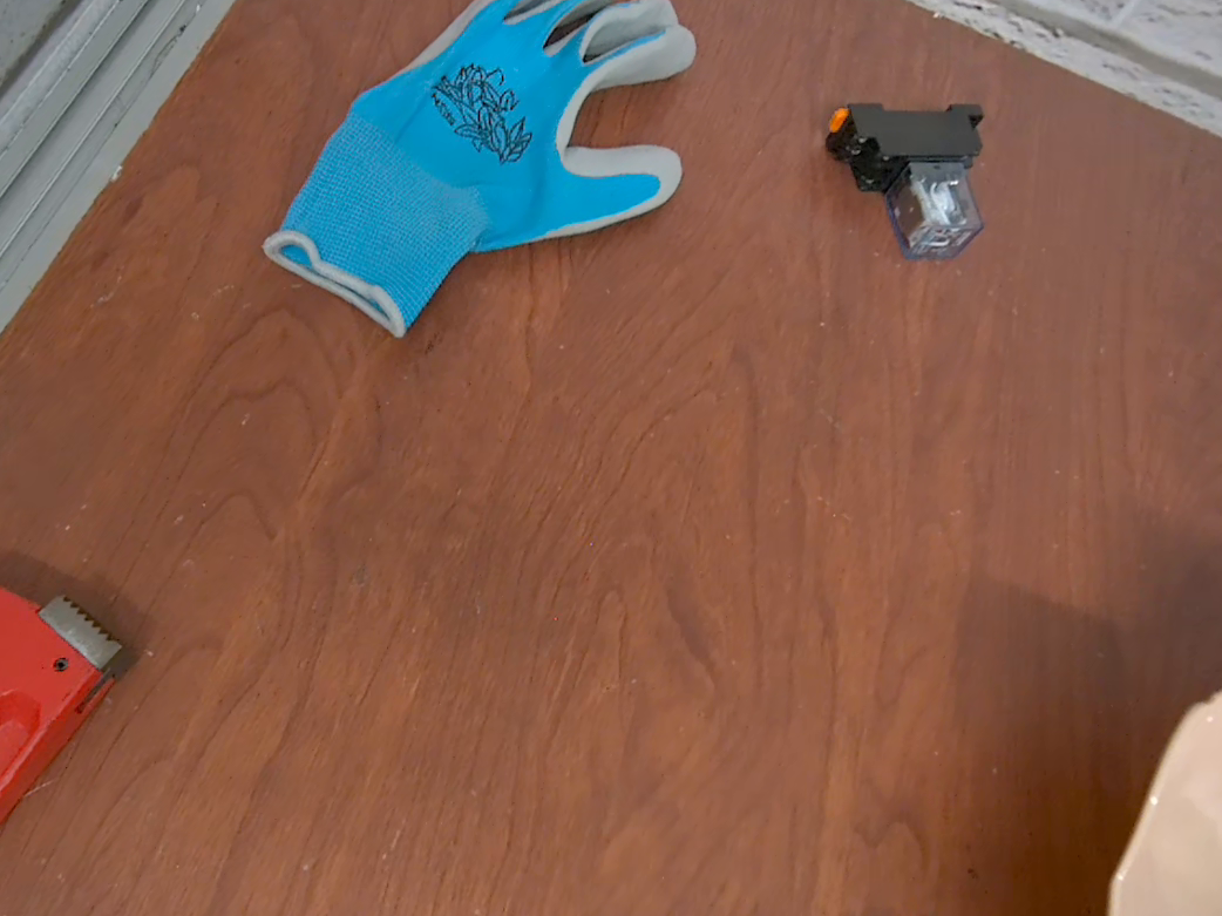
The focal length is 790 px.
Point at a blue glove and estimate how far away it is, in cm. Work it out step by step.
Position in the image: (439, 178)
Edges: (429, 47), (527, 241)
Apparent size = sqrt((527 - 429)^2 + (241 - 47)^2) = 217 px
Real size ≈ 9.1 cm
Depth = focal length * real size / apparent size = 790 * 9.1 / 217 = 33.1 cm
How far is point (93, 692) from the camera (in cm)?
24.7
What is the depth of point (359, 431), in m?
0.301
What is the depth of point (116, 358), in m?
0.296
